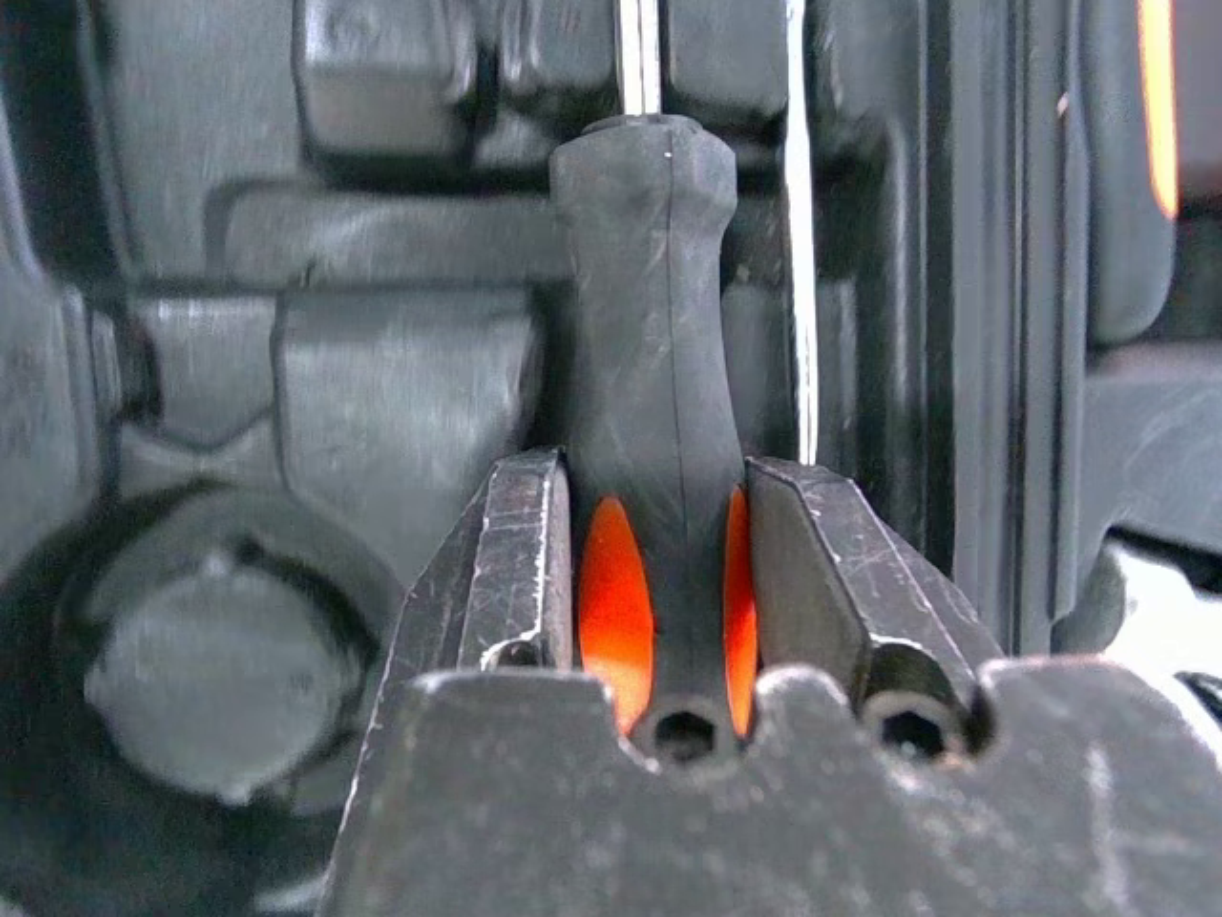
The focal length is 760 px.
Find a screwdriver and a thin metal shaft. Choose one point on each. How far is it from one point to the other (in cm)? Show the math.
Screwdriver: pixel (646, 182), depth ~ 8.7 cm
Thin metal shaft: pixel (638, 46), depth ~ 9.8 cm
Offset in the image plane ~ 2.2 cm
Depth offset = 9.8 - 8.7 = 1.1 cm
Distance = sqrt(offset in the image plane**2 + depth offset**2) = sqrt(2.2**2 + 1.1**2) = 2.5 cm
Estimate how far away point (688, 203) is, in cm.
8.8
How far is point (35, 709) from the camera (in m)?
0.091
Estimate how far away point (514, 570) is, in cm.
6.8
